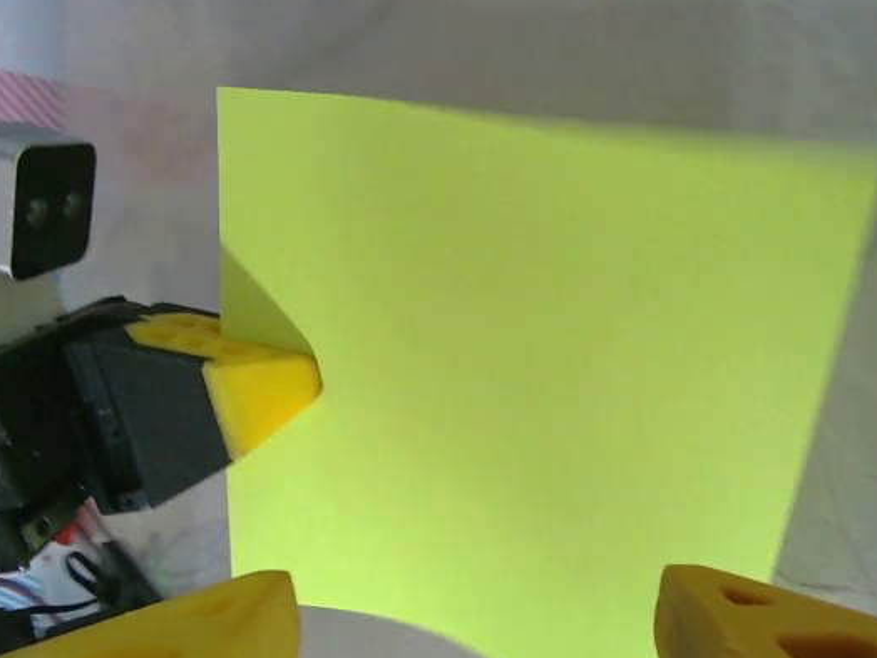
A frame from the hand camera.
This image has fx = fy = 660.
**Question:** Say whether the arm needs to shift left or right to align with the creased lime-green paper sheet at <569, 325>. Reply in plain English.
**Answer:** To center on the creased lime-green paper sheet at <569, 325>, the arm must translate right.

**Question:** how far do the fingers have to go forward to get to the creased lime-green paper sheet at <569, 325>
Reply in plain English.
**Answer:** For the fingertips to be even with the creased lime-green paper sheet at <569, 325>, the arm must advance 11.4 cm.

